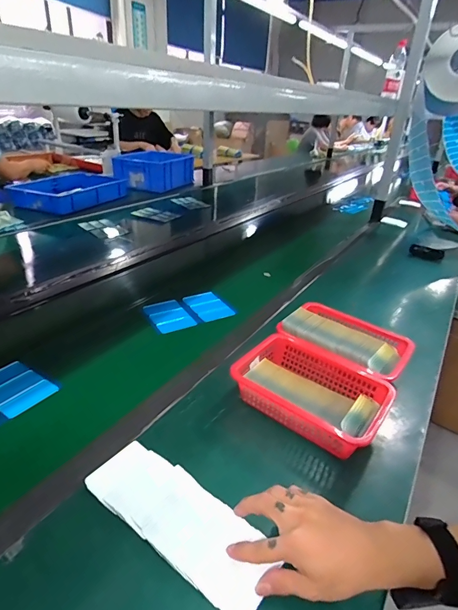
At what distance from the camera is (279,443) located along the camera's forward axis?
54.4cm

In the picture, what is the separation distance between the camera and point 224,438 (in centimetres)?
54.3

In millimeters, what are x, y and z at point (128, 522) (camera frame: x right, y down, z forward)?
(-113, 244, 416)

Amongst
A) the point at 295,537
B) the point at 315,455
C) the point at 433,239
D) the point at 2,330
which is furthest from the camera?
the point at 433,239

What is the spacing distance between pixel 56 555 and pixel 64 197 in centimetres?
137.0

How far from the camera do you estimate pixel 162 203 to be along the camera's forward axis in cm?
183.0

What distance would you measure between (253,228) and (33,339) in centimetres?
150.7

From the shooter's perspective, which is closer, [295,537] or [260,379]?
[295,537]

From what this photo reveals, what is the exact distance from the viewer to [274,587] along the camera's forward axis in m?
0.35

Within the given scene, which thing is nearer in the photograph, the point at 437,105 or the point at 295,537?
the point at 295,537

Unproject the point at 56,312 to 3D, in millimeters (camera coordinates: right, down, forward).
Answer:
(-707, 32, 1519)

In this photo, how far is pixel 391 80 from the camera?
1.82 m

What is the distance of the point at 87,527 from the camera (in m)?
0.41

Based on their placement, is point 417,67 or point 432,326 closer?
point 432,326

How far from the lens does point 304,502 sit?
38.5 cm

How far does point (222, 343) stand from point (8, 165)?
5.663 feet

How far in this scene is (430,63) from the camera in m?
1.41

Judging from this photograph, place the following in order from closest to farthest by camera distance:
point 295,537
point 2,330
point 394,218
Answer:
point 295,537, point 2,330, point 394,218

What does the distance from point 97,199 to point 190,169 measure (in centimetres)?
80.4

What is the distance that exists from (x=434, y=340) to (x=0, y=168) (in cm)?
206.2

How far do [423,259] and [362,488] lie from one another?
1.08 metres

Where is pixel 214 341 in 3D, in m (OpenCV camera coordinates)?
(-0.032, 0.079, 0.807)

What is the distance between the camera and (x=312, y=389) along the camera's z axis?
605 mm
